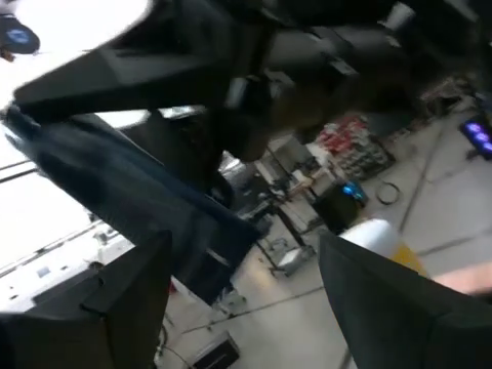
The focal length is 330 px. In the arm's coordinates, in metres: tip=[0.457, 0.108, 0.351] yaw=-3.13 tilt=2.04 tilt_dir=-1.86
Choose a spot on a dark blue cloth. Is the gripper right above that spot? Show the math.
Dark blue cloth: pixel (130, 196)
Going straight down, the gripper lands at: (246, 245)
Gap right in the picture ≈ -0.026 m
Gap up in the picture ≈ 0.004 m
Picture right, in the arm's axes = (cos(yaw), sin(yaw)) = (cos(-3.13), sin(-3.13)) = (-1.000, -0.012)
Picture up, in the arm's axes = (-sin(yaw), cos(yaw)) = (0.012, -1.000)
Move = gap right · picture right + gap up · picture up = -0.026 · (-1.000, -0.012) + 0.004 · (0.012, -1.000) = (0.026, -0.004) m
Target = tip + move = (0.457, 0.108) + (0.026, -0.004) = (0.483, 0.104) m
Length of the move = √(0.026² + (-0.004)²) = 0.026 m
Lined up (within 0.02 m)? 0.026 ≥ 0.02, so no
